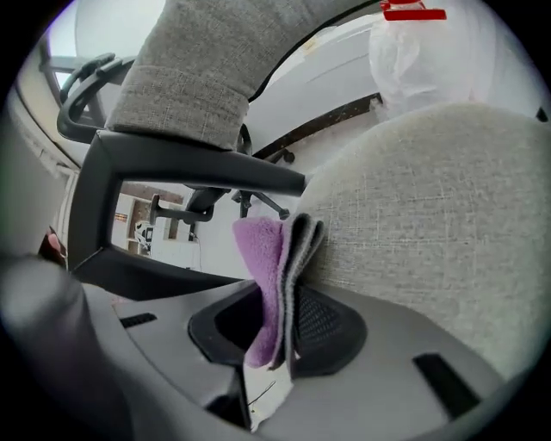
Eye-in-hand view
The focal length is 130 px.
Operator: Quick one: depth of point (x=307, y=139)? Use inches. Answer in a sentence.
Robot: The estimated depth of point (x=307, y=139) from the camera is 32.9 in.
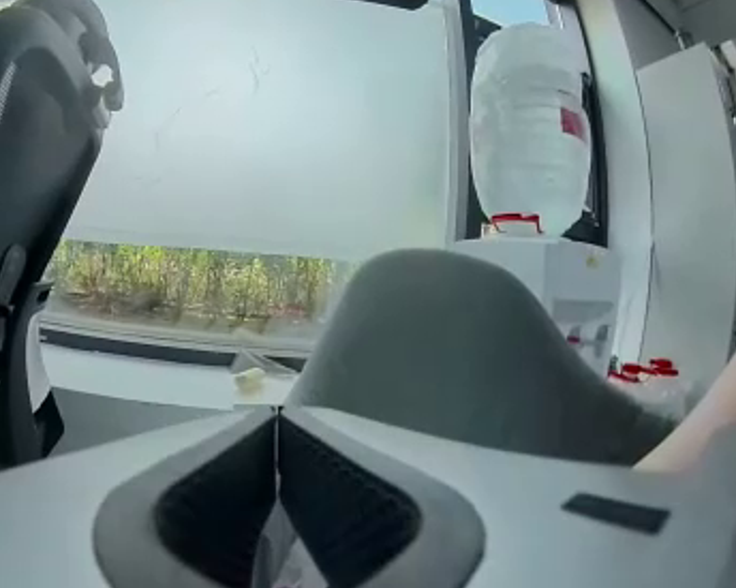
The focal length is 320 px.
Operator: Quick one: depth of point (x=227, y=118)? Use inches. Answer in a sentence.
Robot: The estimated depth of point (x=227, y=118) from the camera is 36.3 in.
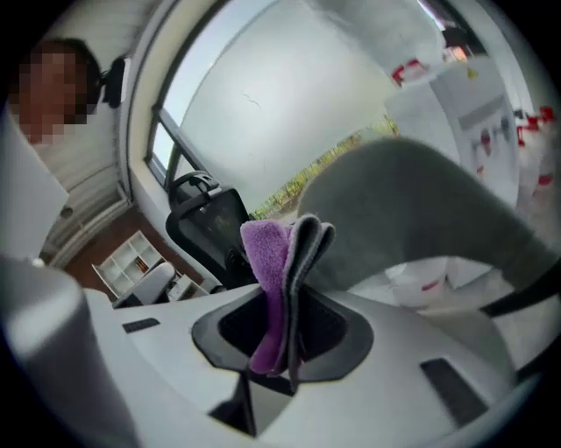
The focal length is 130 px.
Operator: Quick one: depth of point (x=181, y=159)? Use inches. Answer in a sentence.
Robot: The estimated depth of point (x=181, y=159) from the camera is 52.0 in.
